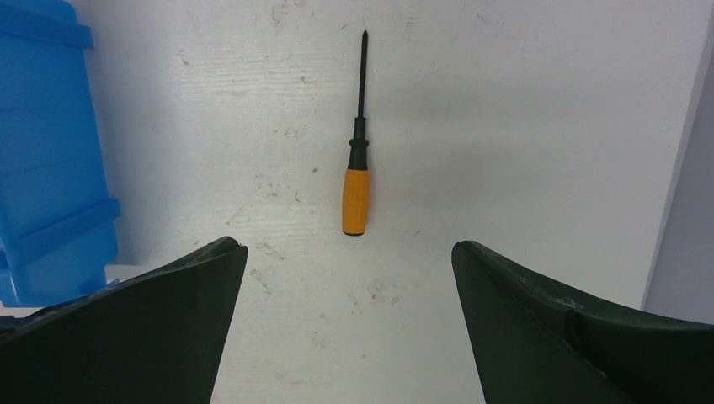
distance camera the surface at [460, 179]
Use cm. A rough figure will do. 32 centimetres.
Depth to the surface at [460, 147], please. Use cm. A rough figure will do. 31 centimetres.
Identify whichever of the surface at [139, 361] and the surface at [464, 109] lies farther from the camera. The surface at [464, 109].
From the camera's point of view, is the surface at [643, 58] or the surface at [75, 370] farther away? The surface at [643, 58].
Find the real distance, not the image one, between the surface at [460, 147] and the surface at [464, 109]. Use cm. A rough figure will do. 3 centimetres.
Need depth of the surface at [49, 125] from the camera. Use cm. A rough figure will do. 25 centimetres.
